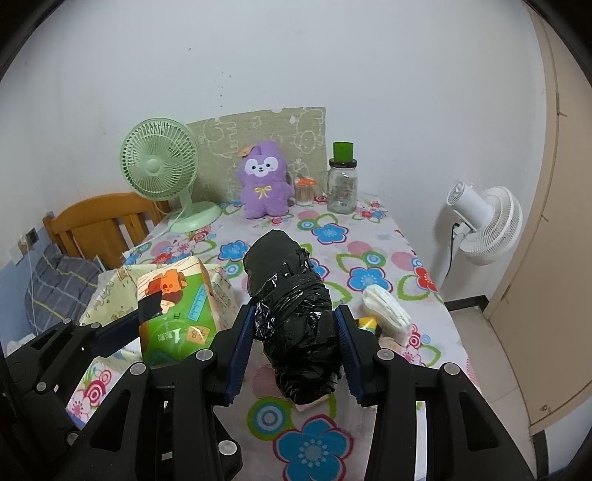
What's the distance from my viewpoint to the surface at (x=122, y=214)? (in cm)
70.7
Which is the more faraway one, the surface at (x=372, y=277) or the surface at (x=288, y=87)?
surface at (x=288, y=87)
Of the two, the surface at (x=275, y=352) and the surface at (x=406, y=175), which one is farther back?
surface at (x=406, y=175)
Estimate the camera's range to the surface at (x=272, y=251). (in cm)
14.6
How far does the surface at (x=147, y=310) lie from the point of view of this shot? (in cm)
12.2
What's the 3D distance the surface at (x=147, y=310) to the surface at (x=122, y=214)? (in cm)
84.9
